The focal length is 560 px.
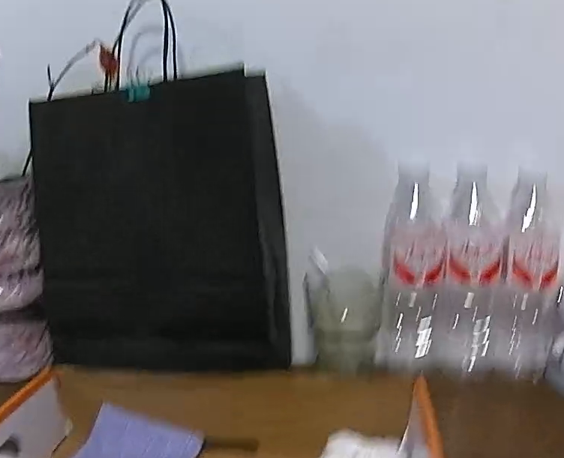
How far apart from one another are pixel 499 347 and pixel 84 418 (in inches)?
17.34

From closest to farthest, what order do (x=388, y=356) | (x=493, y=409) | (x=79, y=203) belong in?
1. (x=493, y=409)
2. (x=79, y=203)
3. (x=388, y=356)

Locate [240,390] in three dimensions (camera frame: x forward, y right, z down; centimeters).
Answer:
(44.2, -3.3, 13.2)

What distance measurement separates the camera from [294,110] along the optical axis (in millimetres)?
596

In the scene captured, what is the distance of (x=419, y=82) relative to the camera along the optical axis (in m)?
0.568

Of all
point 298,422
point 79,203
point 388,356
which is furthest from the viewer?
point 388,356

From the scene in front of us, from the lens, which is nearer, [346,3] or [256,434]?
[256,434]

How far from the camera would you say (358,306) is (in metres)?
0.601

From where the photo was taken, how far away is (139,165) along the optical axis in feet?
1.746

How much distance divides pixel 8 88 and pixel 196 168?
31.7 cm

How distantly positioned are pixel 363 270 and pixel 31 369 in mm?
411

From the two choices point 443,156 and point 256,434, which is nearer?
point 256,434

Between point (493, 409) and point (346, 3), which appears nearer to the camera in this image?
point (493, 409)

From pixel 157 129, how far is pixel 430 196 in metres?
0.282

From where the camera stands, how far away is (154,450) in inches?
16.98

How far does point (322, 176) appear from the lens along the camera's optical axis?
60.7 cm

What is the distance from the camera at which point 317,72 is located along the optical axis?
22.97 inches

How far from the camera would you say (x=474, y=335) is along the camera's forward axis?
0.575m

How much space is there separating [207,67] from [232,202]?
7.21 inches

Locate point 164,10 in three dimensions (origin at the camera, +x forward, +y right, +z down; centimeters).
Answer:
(58.5, -11.9, -25.0)

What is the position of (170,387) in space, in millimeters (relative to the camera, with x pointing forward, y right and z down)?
(451, -93, 133)

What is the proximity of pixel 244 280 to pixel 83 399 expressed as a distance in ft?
0.608

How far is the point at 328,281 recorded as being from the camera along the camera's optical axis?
61.5 cm
